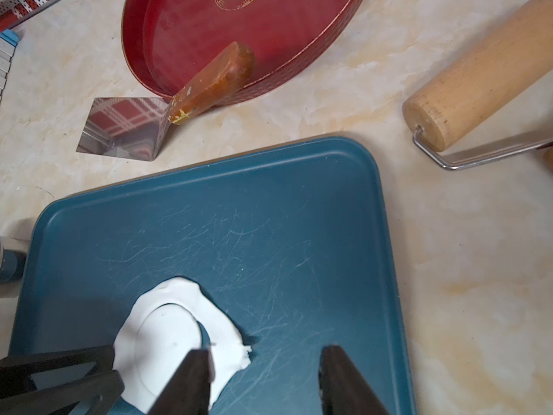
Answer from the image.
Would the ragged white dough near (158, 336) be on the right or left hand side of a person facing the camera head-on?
Right.
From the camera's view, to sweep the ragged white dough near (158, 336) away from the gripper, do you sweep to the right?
No.
